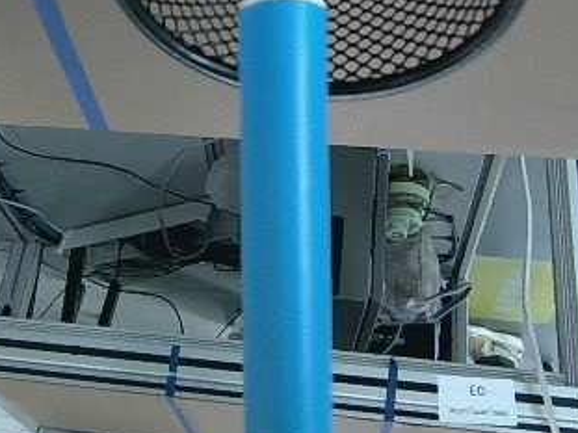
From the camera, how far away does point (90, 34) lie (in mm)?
361

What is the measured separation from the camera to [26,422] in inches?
46.93

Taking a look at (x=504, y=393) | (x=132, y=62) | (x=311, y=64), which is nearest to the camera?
(x=311, y=64)

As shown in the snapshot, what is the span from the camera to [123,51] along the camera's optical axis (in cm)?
36.9

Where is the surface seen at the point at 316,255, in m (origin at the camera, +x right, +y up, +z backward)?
(0.004, -0.006, -0.133)

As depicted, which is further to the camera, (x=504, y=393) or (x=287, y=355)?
(x=504, y=393)

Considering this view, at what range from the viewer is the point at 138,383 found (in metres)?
1.002

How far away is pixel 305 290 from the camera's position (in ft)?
0.435

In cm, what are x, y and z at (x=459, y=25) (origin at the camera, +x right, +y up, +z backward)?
(3.9, 4.4, -19.9)

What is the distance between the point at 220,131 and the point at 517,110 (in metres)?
0.138

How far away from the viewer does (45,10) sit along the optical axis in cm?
35.0

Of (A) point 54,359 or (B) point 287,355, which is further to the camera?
(A) point 54,359

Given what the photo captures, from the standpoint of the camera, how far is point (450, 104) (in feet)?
1.252

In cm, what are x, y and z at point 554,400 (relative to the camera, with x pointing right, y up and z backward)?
(28.7, -19.9, -97.9)

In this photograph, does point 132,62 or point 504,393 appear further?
point 504,393

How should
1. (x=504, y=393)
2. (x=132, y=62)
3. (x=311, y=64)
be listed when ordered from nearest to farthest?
(x=311, y=64) → (x=132, y=62) → (x=504, y=393)

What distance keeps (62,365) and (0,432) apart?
275 millimetres

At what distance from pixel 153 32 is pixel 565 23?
7.43 inches

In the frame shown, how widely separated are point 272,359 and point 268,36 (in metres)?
0.050

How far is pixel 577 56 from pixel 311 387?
10.01 inches

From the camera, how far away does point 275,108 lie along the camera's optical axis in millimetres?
130

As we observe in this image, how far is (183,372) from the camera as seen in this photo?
100.7 cm

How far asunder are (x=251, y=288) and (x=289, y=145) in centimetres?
2.3
